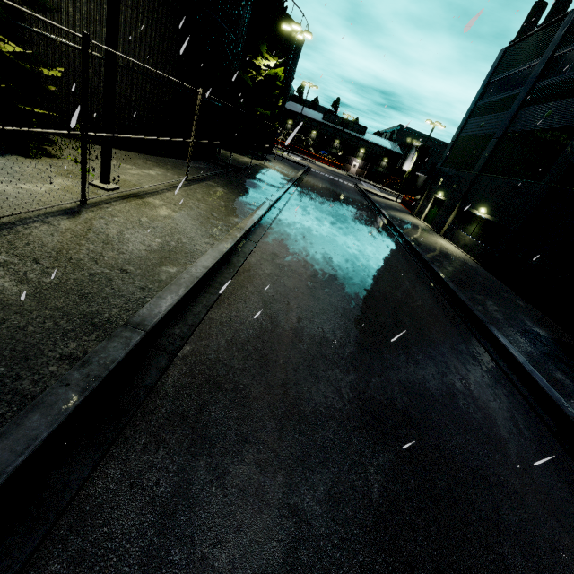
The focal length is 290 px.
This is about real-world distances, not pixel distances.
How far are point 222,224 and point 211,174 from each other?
236 inches

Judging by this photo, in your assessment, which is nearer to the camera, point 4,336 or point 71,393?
point 71,393

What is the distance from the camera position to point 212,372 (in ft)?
12.5

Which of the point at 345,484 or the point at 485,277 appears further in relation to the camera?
the point at 485,277

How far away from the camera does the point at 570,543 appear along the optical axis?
3.43 metres

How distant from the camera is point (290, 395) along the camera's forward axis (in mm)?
3920

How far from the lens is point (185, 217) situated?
328 inches

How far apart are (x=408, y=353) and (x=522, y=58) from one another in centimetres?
2874

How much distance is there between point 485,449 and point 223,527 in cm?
399

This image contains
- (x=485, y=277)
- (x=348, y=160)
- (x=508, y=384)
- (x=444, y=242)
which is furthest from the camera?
(x=348, y=160)

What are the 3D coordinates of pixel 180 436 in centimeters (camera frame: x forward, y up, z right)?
(296, -154, -110)

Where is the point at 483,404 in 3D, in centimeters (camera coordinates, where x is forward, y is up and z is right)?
(527, -217, 362)

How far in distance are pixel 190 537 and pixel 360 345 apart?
4.05 m

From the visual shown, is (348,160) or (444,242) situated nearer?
(444,242)

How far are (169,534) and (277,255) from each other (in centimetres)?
658

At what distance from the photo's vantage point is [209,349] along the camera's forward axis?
414 cm

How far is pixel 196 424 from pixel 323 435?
1.53 metres

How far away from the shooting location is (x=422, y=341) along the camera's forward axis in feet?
21.8

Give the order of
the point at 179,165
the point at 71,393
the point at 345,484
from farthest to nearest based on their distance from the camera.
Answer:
1. the point at 179,165
2. the point at 345,484
3. the point at 71,393

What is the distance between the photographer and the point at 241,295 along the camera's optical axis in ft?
18.6

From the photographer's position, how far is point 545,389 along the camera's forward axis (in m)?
5.99

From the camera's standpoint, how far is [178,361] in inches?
148

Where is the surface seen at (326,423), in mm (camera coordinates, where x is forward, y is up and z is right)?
(3717, -1771, 517)
